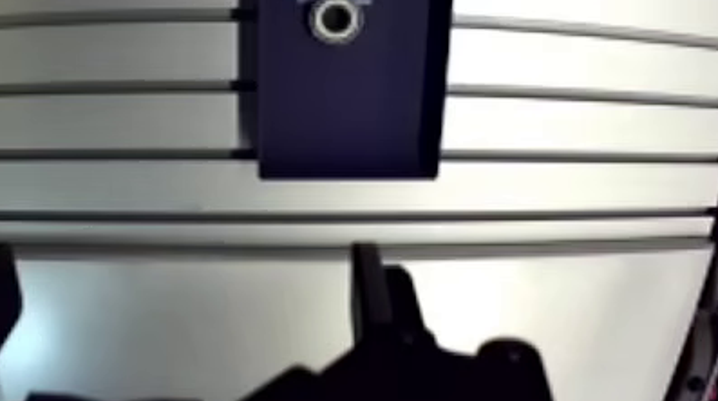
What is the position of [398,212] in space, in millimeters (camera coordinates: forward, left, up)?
(528, -30, -9)

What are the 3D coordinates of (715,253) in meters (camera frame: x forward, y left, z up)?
(0.589, -0.336, -0.052)

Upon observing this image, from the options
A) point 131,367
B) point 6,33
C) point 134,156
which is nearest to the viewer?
point 6,33

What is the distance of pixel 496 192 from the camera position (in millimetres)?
529

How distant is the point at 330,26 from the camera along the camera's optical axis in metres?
0.451

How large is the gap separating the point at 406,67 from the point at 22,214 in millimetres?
304

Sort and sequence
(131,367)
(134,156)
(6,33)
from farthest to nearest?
1. (131,367)
2. (134,156)
3. (6,33)

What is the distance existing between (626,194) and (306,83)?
281 mm

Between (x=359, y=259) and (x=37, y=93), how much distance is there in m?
0.383

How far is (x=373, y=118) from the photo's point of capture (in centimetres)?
48.5

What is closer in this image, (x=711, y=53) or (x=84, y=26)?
(x=84, y=26)

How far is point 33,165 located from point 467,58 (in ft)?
1.064

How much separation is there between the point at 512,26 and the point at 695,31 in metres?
0.160

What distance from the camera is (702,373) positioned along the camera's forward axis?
0.614 metres

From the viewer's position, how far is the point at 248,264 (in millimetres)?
513

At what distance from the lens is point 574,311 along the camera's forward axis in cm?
57.6

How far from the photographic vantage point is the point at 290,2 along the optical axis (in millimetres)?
443

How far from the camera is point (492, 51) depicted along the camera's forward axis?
48.3cm

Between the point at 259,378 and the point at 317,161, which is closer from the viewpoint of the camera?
the point at 317,161

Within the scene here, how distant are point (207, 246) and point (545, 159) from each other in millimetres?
268

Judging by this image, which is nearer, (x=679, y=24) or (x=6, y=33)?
(x=6, y=33)

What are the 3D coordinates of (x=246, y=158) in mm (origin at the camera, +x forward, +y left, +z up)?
(493, 80, 30)

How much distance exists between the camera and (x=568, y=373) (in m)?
0.605
